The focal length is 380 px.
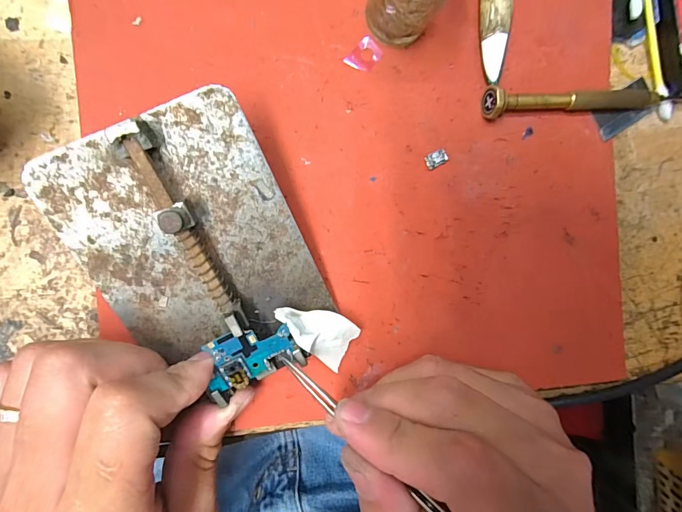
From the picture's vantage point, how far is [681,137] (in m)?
0.208

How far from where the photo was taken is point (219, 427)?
15.8 cm

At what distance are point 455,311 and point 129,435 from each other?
144mm

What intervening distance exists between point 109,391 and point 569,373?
0.208 m

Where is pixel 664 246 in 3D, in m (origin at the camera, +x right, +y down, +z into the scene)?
(0.176, -0.005, 0.208)

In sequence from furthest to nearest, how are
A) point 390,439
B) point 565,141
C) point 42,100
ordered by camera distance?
point 565,141 > point 42,100 > point 390,439

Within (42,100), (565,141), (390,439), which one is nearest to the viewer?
(390,439)

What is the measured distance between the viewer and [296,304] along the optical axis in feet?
0.562

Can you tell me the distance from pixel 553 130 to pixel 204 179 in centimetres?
16.9

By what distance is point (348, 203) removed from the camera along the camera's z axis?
0.601ft

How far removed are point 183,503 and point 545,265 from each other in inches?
7.74

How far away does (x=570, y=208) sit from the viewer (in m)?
0.196

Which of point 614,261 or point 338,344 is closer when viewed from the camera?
point 338,344

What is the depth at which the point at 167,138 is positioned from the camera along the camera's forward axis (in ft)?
0.460

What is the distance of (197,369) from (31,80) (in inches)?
5.73

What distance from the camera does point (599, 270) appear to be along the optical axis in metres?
0.199

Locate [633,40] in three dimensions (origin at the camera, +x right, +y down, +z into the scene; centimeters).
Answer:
(15.2, -11.2, 20.0)

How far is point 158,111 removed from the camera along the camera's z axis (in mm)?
137

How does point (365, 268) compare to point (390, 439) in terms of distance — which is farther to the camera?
point (365, 268)

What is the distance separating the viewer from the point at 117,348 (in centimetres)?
13.8

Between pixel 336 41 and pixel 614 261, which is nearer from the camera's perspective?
pixel 336 41

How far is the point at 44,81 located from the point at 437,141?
17.9 centimetres

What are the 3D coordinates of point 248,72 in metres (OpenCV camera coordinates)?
(-0.042, -0.084, 0.175)
